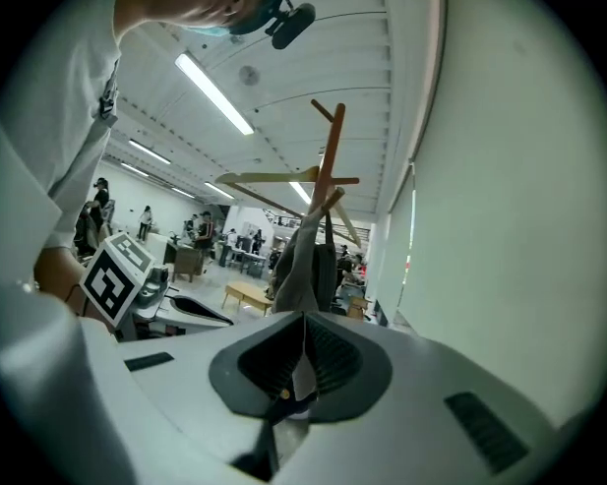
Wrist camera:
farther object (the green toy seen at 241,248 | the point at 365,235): not visible
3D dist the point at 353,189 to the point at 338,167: 0.77 metres
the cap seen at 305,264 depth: 0.20 metres
